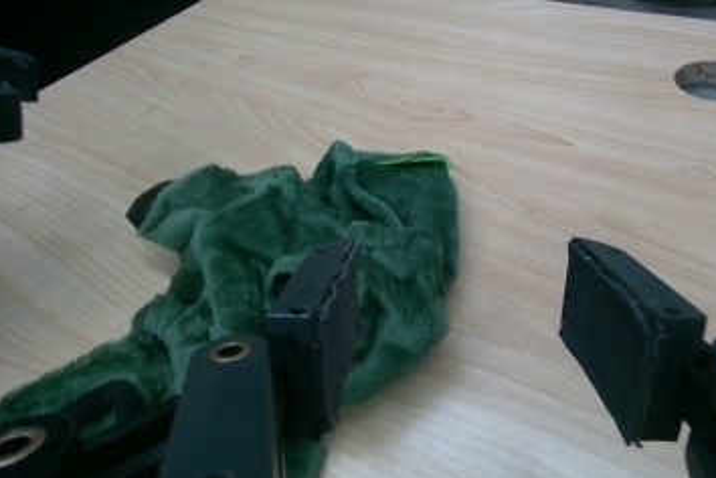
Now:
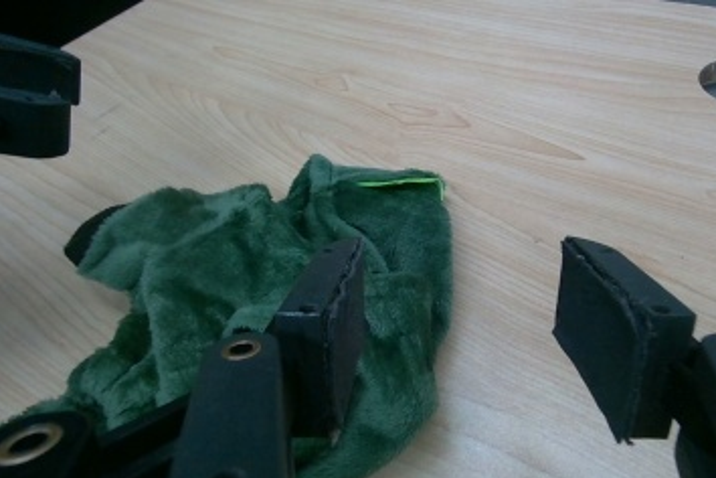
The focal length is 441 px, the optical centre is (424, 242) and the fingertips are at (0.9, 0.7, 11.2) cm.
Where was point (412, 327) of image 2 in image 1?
[427, 265]
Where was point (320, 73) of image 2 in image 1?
[338, 77]
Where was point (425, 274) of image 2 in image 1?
[437, 231]
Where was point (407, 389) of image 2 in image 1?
[424, 311]
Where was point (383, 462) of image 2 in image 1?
[405, 372]
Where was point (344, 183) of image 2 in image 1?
[364, 162]
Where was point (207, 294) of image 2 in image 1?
[250, 249]
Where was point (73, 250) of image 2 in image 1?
[135, 214]
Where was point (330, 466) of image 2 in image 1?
[361, 373]
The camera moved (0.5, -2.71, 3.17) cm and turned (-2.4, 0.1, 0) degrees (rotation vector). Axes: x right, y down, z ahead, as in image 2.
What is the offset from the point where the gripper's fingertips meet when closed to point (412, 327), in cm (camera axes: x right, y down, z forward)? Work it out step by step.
Same point in image 1: (427, 265)
Lens distortion: small
With the camera's turn undone = (427, 265) rotated by (2.4, -0.1, 0) degrees = (426, 247)
Parallax in y = 247 - 327 = -80 px
Pixels from centre = 247 - 242 = 5 px
Depth = (focal length * move down - pixels from centre * move ahead) / parallax = (441 * (-2.71) - 5 * 3.17) / (-80) = (-1195.11 - 15.85) / (-80) = -1210.96 / (-80) = 15.1 cm
Right of the camera = (x - centre x) * depth / focal length = (412 - 424) * 15.1 / 441 = -0.4 cm
Down from the camera = (y - centre y) * depth / focal length = (327 - 242) * 15.1 / 441 = 2.9 cm
Offset = (right, down, depth) - fingertips = (-0.4, 2.9, 15.1) - (0.9, 0.7, 11.2) = (-1.3, 2.2, 3.9) cm
Is that point where the fingertips would close? no
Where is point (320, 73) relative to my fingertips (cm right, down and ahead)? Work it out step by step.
Same point in image 1: (338, 77)
Lens distortion: small, but there's too little parallax to triangulate reliably
Depth by eye: about 33.0 cm
Right of the camera = (x - centre x) * depth / focal length = (320 - 424) * 33.0 / 441 = -7.8 cm
Down from the camera = (y - centre y) * depth / focal length = (73 - 242) * 33.0 / 441 = -12.6 cm
Offset = (right, down, depth) - fingertips = (-7.8, -12.6, 33.0) - (0.9, 0.7, 11.2) = (-8.7, -13.3, 21.8) cm
Is that point where the fingertips would close? no
